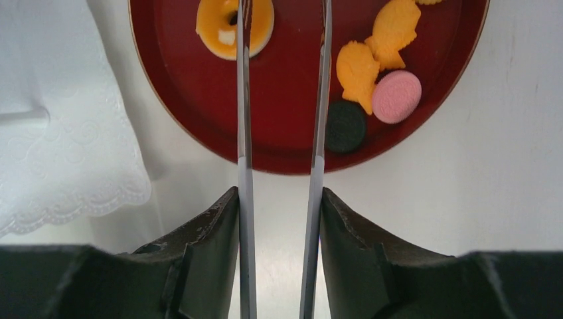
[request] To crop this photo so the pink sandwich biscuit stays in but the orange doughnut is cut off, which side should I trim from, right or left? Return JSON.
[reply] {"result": "left"}
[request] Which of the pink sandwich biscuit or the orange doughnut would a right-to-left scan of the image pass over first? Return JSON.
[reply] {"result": "the pink sandwich biscuit"}
